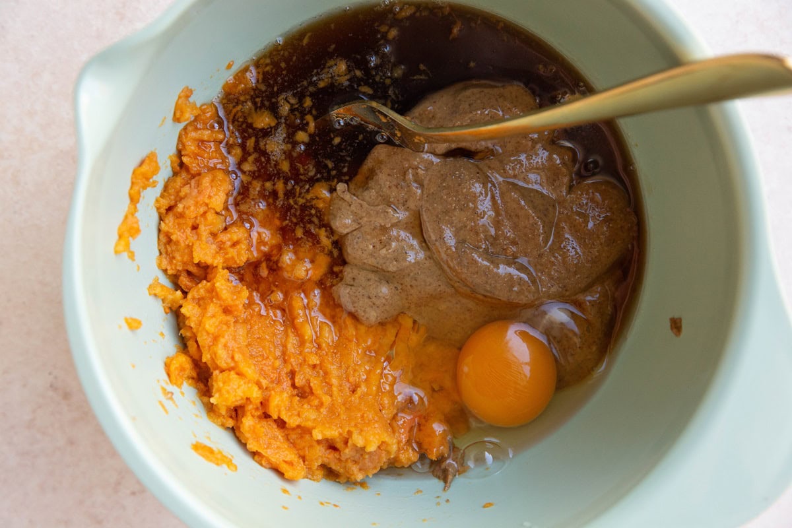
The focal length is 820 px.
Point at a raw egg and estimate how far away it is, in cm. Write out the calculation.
Pixel: (506, 373)
Endpoints: (502, 321), (509, 426)
Size in the image = √((509 - 502)² + (426 - 321)²) = 105 px
Real size ≈ 3.9 cm
Depth = focal length × real size / size in the image = 820 × 3.9 / 105 = 30.5 cm
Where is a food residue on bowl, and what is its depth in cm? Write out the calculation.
Pixel: (131, 211)
Endpoints: (121, 253), (152, 151)
Size in the image = √((152 - 121)² + (253 - 151)²) = 107 px
Real size ≈ 3.5 cm
Depth = focal length × real size / size in the image = 820 × 3.5 / 107 = 26.8 cm
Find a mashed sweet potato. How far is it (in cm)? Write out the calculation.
Pixel: (288, 334)
Endpoints: (165, 183), (402, 464)
Size in the image = √((402 - 165)² + (464 - 183)²) = 368 px
Real size ≈ 13.2 cm
Depth = focal length × real size / size in the image = 820 × 13.2 / 368 = 29.4 cm
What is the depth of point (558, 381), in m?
0.312
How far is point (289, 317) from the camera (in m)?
0.309
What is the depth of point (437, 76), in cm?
31.1
